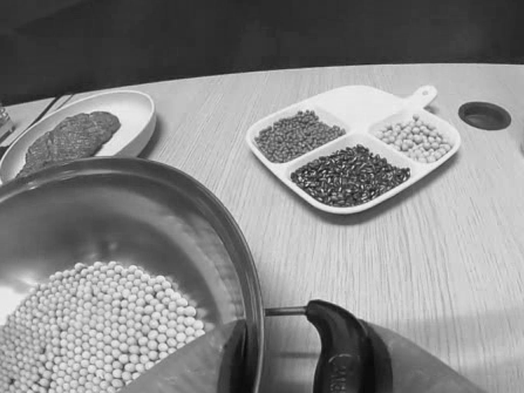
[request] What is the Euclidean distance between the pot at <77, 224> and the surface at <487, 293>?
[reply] ~28.6 cm
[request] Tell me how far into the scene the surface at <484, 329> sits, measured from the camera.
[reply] ~17.7 cm
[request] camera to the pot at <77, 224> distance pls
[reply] ~25.7 cm
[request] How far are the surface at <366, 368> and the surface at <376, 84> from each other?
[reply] ~40.8 cm
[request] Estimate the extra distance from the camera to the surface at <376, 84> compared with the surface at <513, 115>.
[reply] ~10.1 cm
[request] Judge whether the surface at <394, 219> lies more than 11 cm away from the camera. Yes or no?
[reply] Yes
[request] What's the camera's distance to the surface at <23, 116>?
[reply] ~55.6 cm
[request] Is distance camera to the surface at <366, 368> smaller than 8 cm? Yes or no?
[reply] No
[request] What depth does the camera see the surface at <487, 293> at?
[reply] ~19.5 cm
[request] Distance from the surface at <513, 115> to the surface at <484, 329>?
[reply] ~27.8 cm
